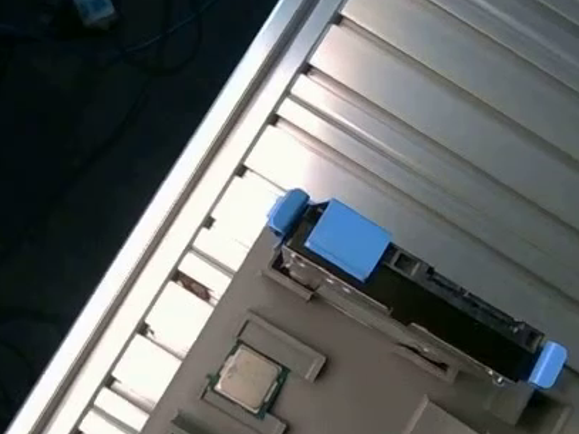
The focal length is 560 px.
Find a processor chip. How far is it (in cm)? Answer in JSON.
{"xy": [248, 382], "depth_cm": 34.3}
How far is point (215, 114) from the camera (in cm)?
36.7
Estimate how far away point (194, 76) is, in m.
1.196
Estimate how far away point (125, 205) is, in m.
1.179
